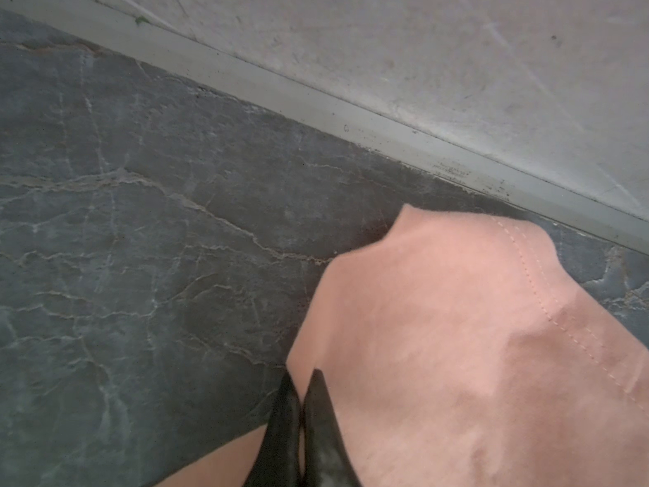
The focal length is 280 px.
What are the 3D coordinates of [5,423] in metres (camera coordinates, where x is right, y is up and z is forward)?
(-0.093, -0.049, 0.076)

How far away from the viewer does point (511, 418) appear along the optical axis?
114 mm

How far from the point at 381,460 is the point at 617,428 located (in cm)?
10.1

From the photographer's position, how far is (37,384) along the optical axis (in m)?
0.079

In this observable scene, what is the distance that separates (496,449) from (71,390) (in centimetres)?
14.7

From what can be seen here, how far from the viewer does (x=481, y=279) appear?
0.118 metres

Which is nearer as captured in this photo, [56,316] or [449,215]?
[56,316]

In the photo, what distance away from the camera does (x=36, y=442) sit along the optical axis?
0.255ft

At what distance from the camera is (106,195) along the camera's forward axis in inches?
3.51

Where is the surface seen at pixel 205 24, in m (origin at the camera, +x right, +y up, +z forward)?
(-0.050, 0.086, 0.110)

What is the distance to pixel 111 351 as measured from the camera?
0.085m

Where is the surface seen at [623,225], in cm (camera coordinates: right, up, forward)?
(16.5, 1.0, 16.7)

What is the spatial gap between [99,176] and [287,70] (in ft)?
0.288

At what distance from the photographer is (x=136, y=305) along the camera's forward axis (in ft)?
0.289

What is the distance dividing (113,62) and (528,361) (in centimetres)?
19.2

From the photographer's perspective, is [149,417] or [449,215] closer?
[149,417]

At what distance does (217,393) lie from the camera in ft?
0.301

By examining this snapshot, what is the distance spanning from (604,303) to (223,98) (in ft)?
0.613

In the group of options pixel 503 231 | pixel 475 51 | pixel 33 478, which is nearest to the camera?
pixel 33 478

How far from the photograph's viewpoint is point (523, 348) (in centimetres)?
11.9

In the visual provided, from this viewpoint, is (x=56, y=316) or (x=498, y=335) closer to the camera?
(x=56, y=316)

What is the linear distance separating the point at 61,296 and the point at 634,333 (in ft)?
0.755

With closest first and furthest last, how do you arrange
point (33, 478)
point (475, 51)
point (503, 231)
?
point (33, 478) → point (475, 51) → point (503, 231)
